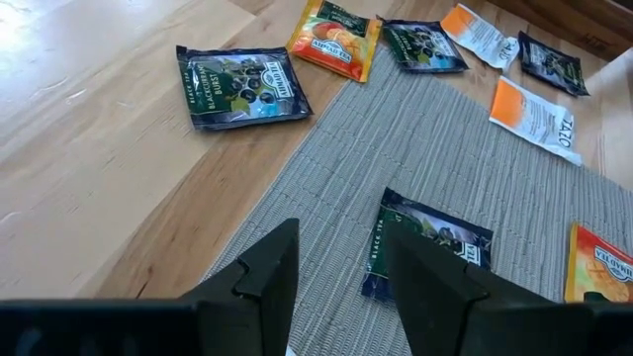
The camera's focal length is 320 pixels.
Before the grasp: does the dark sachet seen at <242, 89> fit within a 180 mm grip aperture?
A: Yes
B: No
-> A: Yes
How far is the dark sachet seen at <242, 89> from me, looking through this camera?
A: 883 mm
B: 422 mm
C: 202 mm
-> C: 202 mm
